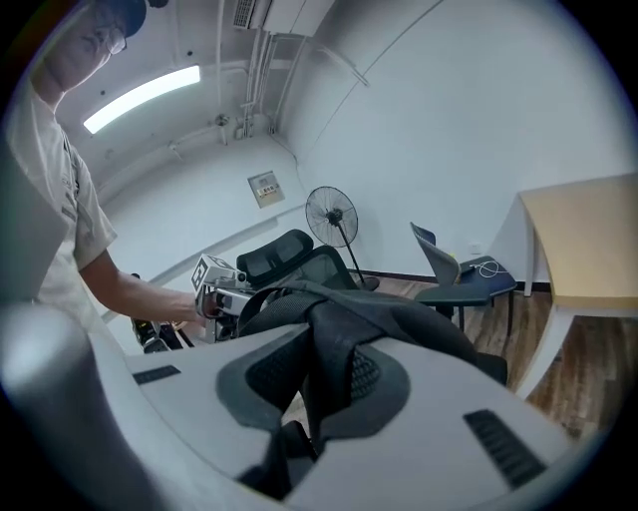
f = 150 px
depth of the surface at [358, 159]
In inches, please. about 57.9 inches
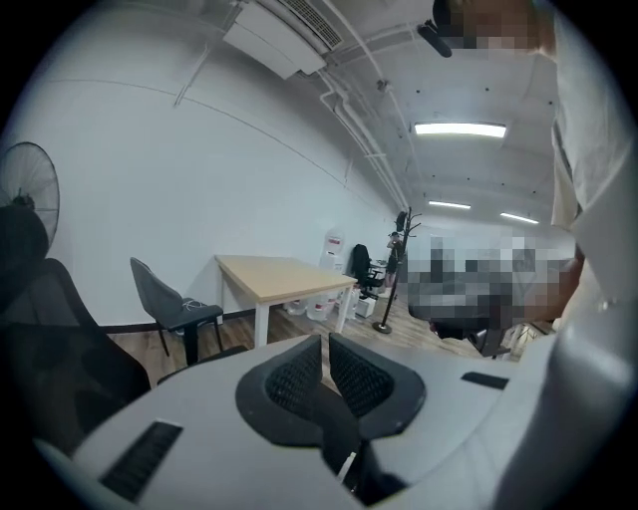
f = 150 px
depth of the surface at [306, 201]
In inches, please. about 81.2 inches
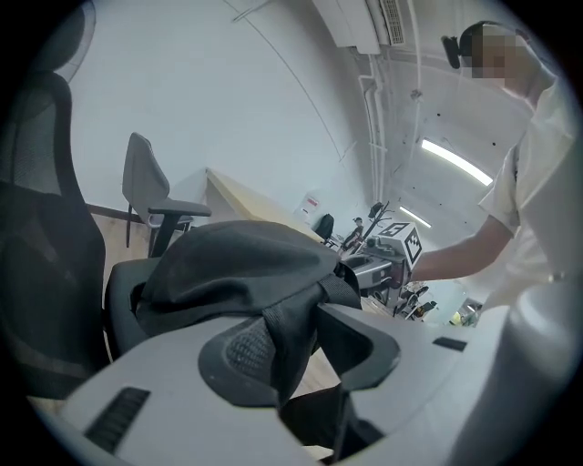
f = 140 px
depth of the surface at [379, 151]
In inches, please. about 91.9 inches
